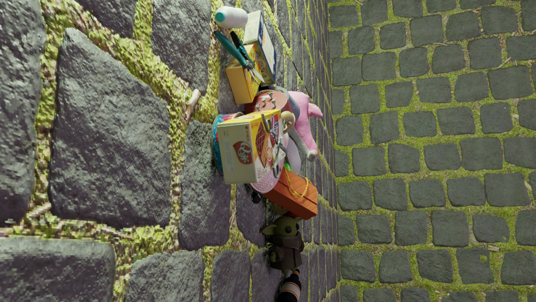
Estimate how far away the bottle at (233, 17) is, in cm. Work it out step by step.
Opposite edges: (214, 17), (247, 17)
Physical size parallel to the image plane ≈ 7.1 cm
Apparent size = 247 - 214 = 33 px
Focal length ≈ 380 px
Depth = focal length × physical size / apparent size = 380 × 7.1 / 33 = 81.8 cm
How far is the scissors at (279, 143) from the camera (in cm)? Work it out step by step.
Opposite edges: (262, 113), (277, 165)
Physical size parallel to the image plane ≈ 10.6 cm
Apparent size = √((277 - 262)² + (165 - 113)²) = 54 px
Depth = focal length × physical size / apparent size = 380 × 10.6 / 54 = 74.6 cm
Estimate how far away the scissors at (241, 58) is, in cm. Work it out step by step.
Opposite edges: (216, 30), (260, 84)
Physical size parallel to the image plane ≈ 14.7 cm
Apparent size = √((260 - 216)² + (84 - 30)²) = 70 px
Depth = focal length × physical size / apparent size = 380 × 14.7 / 70 = 79.8 cm
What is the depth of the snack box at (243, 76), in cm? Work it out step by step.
Opposite edges: (232, 57), (245, 103)
Physical size parallel to the image plane ≈ 11.4 cm
Apparent size = √((245 - 232)² + (103 - 57)²) = 48 px
Depth = focal length × physical size / apparent size = 380 × 11.4 / 48 = 90.2 cm
